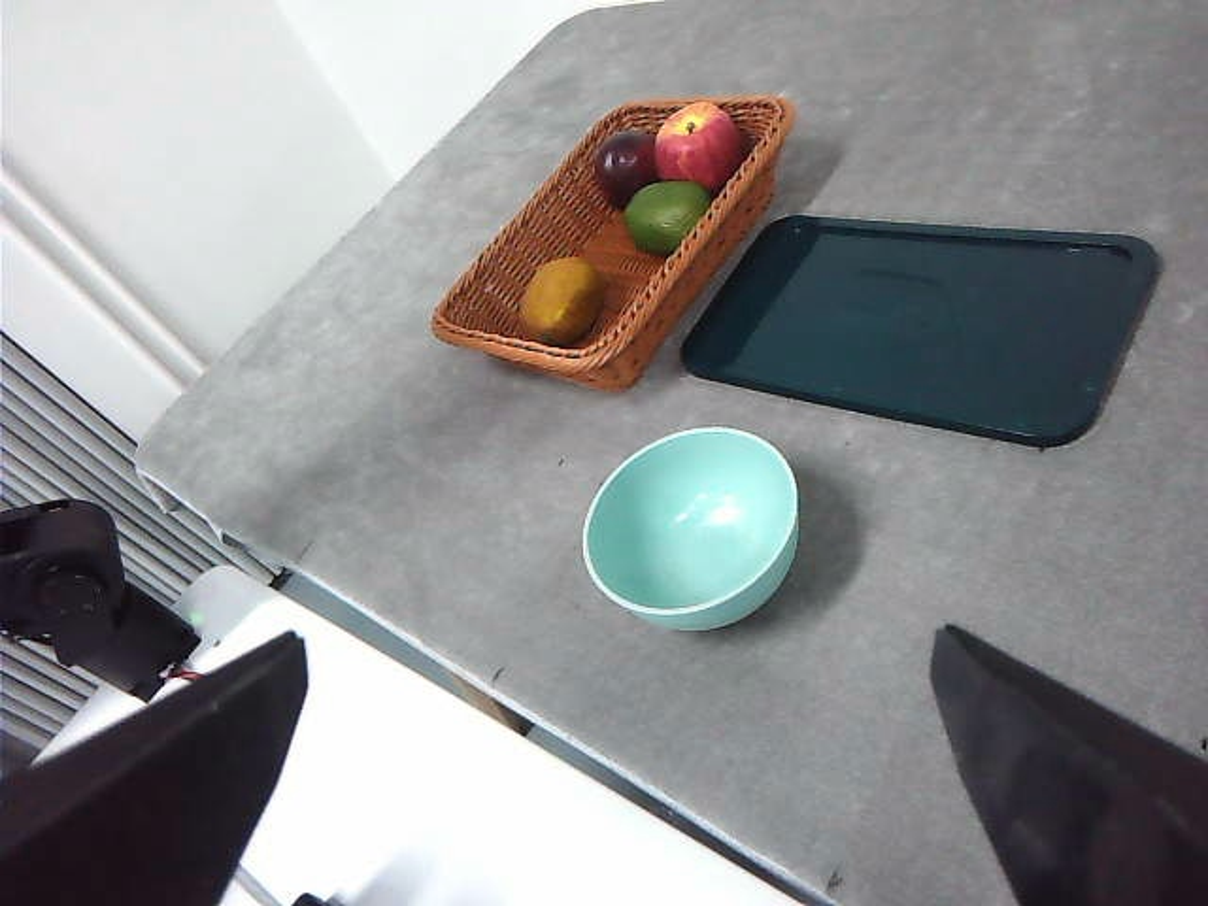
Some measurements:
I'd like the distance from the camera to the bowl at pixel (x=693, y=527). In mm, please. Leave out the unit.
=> 506
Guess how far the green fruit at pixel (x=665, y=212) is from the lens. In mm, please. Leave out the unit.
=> 639
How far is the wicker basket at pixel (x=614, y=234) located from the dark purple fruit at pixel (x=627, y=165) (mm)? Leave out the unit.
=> 62
